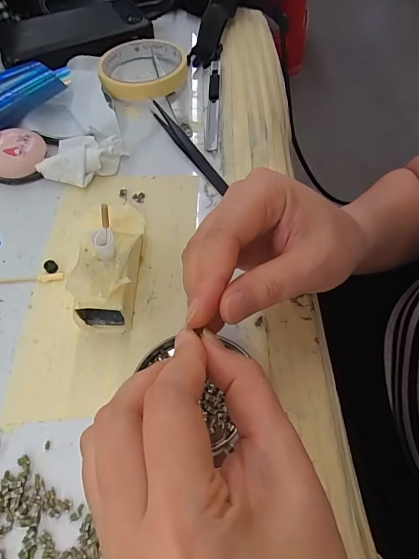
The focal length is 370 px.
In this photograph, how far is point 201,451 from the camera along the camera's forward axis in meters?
0.114

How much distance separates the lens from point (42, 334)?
0.244 meters

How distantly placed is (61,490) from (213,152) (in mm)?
276

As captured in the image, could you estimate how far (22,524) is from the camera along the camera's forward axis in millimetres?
190

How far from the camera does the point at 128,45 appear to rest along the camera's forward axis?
39.2 centimetres

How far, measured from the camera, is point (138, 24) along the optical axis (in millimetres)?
392

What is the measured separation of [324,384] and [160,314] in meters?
0.115

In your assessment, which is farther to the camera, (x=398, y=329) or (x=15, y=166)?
(x=398, y=329)

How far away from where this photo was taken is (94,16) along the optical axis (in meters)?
0.411

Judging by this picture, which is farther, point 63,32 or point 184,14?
point 184,14

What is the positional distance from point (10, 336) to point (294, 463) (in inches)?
7.71

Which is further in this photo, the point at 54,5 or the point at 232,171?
the point at 54,5

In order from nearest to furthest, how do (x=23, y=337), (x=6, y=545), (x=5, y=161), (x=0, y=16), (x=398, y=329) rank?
(x=6, y=545), (x=23, y=337), (x=5, y=161), (x=398, y=329), (x=0, y=16)

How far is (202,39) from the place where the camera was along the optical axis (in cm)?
39.9

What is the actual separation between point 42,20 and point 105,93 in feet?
0.438

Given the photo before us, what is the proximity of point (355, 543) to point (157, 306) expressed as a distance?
17.3cm

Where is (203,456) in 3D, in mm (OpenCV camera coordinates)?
(-2, 54, 113)

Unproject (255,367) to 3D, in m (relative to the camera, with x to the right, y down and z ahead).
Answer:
(0.019, 0.036, 0.152)

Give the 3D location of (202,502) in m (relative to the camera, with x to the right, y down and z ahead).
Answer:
(-0.002, 0.062, 0.105)

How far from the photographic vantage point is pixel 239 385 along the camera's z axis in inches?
5.77

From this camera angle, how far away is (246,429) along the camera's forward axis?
141 mm

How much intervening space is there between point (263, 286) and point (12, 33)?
41.1 cm

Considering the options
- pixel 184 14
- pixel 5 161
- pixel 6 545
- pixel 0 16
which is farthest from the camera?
pixel 184 14
